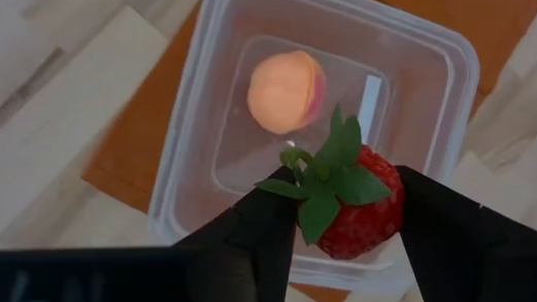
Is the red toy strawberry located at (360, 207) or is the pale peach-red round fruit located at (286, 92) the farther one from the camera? pale peach-red round fruit
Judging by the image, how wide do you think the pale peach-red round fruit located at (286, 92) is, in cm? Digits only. 5.3
